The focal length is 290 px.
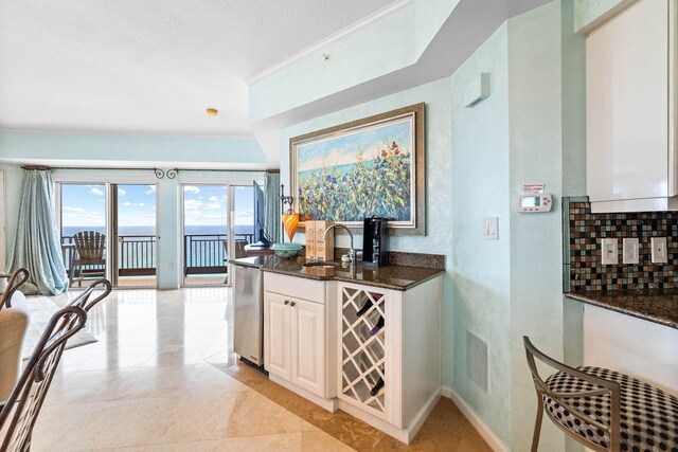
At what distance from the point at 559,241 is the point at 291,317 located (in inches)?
64.5

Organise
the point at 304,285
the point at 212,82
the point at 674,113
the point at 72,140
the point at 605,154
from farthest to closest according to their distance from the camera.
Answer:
1. the point at 72,140
2. the point at 212,82
3. the point at 304,285
4. the point at 605,154
5. the point at 674,113

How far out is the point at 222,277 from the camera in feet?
21.2

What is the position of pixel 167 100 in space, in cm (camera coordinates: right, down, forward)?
(-197, -145, 338)

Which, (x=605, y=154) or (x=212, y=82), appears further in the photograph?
(x=212, y=82)

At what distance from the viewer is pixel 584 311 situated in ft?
4.51

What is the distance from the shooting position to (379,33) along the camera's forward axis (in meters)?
2.01

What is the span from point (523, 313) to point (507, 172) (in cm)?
72

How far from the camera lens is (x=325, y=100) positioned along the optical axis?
242cm

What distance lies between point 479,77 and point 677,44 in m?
0.75

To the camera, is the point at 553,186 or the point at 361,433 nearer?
the point at 553,186

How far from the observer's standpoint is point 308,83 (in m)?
2.46

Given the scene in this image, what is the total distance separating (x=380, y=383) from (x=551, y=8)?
2.16 metres

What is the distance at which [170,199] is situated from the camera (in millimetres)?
5504

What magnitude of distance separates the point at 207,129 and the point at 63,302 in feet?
11.6

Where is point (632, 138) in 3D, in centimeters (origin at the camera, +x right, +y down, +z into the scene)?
(123, -37, 123)

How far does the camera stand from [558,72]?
1.39m

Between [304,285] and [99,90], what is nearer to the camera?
[304,285]

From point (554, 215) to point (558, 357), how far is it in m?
0.67

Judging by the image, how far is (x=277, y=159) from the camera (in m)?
4.88

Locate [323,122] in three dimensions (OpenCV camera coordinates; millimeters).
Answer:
(-146, -987, 2791)

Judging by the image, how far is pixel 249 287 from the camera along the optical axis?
2445mm

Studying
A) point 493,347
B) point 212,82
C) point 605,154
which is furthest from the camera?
point 212,82
